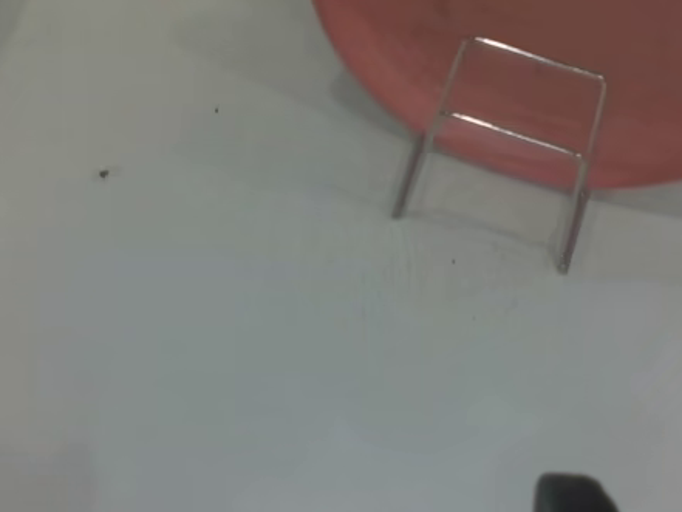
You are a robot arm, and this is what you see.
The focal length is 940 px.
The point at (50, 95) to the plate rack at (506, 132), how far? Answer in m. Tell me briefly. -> Just about 0.237 m.
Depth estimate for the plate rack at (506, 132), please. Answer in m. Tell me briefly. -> Looks like 0.466 m.
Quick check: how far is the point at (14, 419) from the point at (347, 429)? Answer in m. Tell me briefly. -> Somewhere around 0.155 m.
